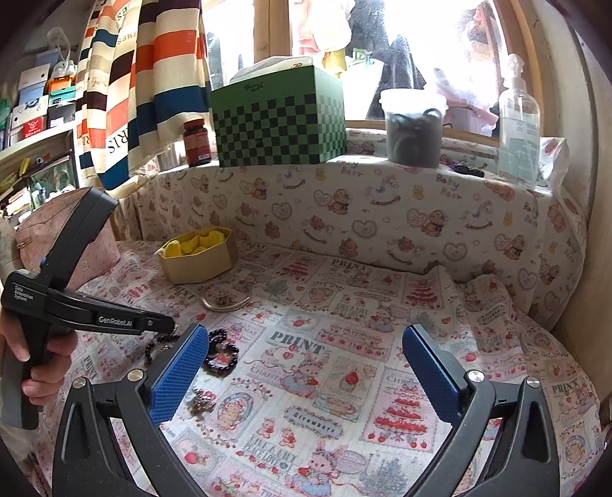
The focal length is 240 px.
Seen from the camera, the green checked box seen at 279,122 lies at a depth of 10.6 inches.
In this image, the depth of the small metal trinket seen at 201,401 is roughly 6.0 inches.
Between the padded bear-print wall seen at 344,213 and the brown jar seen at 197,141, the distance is 13.3 inches.
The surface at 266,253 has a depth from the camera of 15.1 inches.
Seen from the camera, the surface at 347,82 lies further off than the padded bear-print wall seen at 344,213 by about 11.3 inches.
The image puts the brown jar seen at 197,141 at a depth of 15.8 inches.
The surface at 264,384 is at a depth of 6.7 inches.
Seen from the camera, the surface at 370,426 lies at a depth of 5.2 inches.
